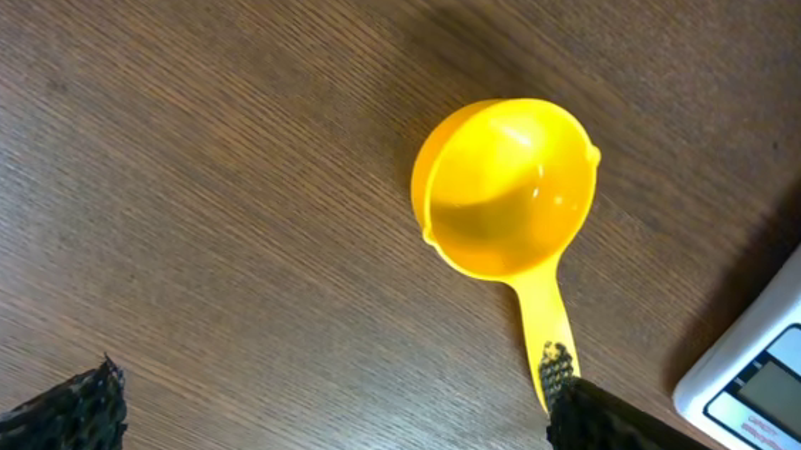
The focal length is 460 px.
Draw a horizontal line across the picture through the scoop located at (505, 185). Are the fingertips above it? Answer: No.
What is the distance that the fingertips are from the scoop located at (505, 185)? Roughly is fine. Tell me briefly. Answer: The fingertips are 129 millimeters from the scoop located at (505, 185).
